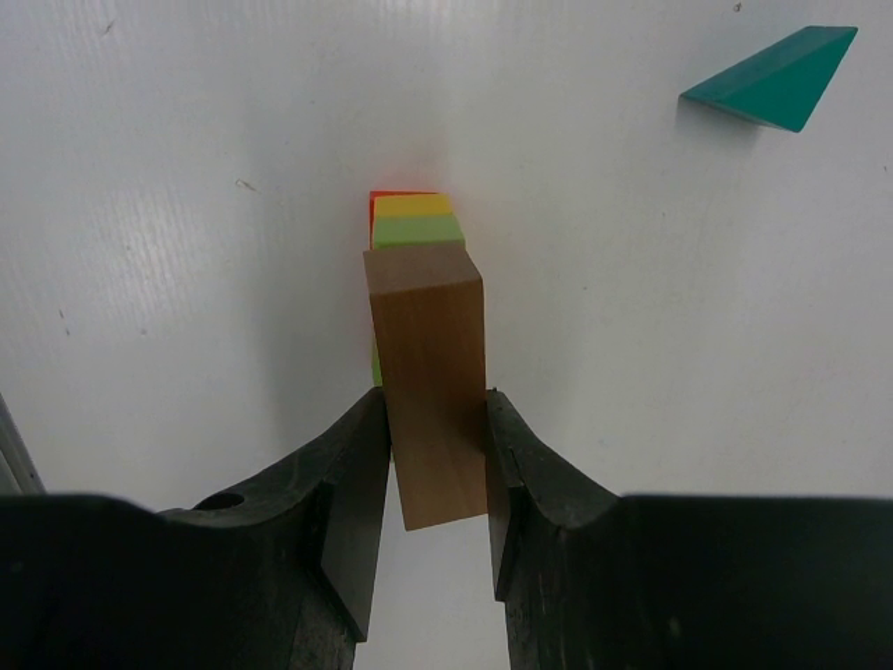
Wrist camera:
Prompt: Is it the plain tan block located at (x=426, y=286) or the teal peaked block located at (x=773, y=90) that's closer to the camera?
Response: The plain tan block

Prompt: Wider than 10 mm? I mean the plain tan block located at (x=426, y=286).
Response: Yes

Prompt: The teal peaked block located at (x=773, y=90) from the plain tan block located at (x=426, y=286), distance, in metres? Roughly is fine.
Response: 0.14 m

